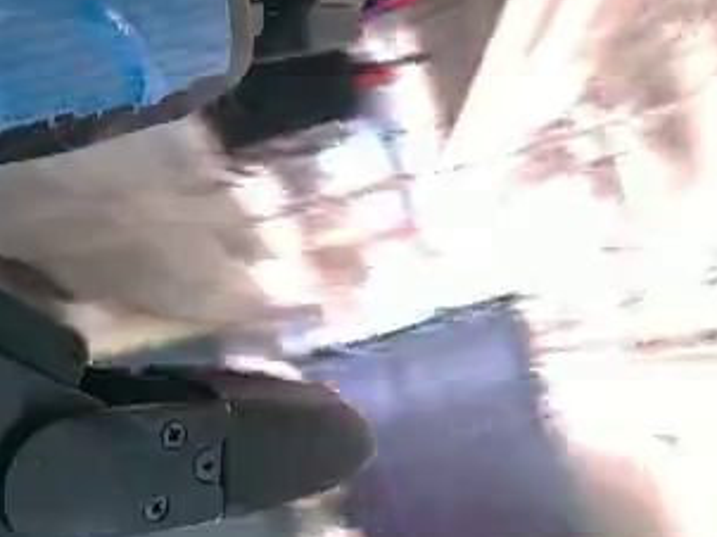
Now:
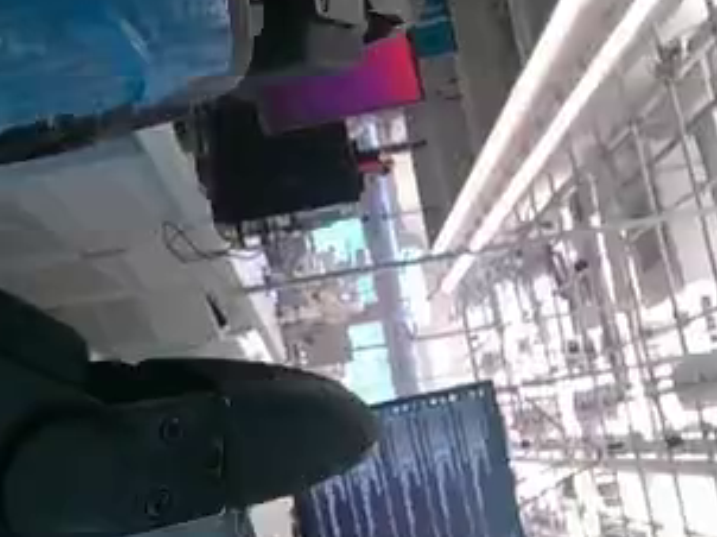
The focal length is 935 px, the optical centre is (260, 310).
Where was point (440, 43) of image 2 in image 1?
out of view
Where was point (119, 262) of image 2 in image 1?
[121, 204]
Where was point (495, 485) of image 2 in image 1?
[522, 404]
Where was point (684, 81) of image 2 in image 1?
out of view
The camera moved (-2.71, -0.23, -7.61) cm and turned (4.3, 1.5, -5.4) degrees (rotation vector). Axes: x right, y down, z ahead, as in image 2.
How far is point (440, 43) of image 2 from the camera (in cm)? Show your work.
In image 1: out of view, so can't triangulate
Estimated depth: about 527.7 cm
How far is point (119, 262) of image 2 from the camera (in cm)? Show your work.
In image 1: (121, 204)
Lens distortion: small
Corrected for the turn = (121, 204) rotated by (-4.3, -1.5, 5.4) degrees = (104, 261)
Disparity in x = 104 - 119 = -15 px
Pixels from centre = 104 - 260 = -156 px
Depth = (focal length * move right - pixels from centre * move ahead) / disparity = (935 * (-2.71) - (-156) * (-7.61)) / (-15) = (-2533.85 - 1187.16) / (-15) = -3721.01 / (-15) = 248.1 cm
